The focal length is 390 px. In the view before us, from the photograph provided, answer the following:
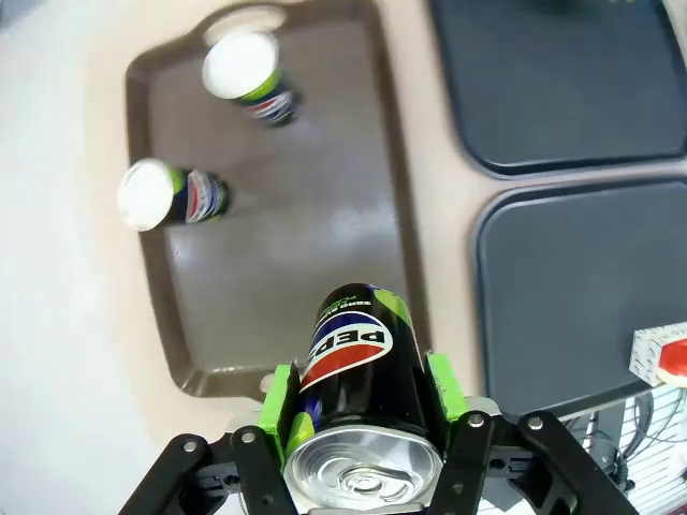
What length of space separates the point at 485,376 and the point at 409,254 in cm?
15.7

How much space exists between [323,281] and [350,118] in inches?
6.47

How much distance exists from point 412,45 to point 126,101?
1.030 ft

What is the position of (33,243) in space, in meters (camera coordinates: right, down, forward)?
(-0.440, -0.028, 0.429)

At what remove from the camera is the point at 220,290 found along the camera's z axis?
0.404m

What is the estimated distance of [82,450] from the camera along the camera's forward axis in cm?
48.5

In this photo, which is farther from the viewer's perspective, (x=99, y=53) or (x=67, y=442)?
(x=67, y=442)

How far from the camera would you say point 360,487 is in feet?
0.364

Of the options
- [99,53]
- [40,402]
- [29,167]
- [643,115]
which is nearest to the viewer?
[643,115]

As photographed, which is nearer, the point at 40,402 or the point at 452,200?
the point at 452,200

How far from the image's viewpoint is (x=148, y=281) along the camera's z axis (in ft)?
1.271

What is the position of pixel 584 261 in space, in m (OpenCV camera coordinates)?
(0.257, -0.002, 0.360)

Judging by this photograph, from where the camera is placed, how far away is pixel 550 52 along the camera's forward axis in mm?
329

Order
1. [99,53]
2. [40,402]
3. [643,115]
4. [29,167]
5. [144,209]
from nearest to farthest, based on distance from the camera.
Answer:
1. [144,209]
2. [643,115]
3. [99,53]
4. [29,167]
5. [40,402]

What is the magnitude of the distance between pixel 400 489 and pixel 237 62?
0.276m

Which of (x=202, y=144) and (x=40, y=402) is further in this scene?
(x=40, y=402)

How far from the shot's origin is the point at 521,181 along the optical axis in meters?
0.356

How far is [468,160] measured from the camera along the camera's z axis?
358mm

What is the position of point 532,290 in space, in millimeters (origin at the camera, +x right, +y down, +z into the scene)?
(196, 28, 370)

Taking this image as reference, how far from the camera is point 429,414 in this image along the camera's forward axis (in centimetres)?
12.2

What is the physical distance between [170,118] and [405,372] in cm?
38.2

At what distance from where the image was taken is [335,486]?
0.365ft
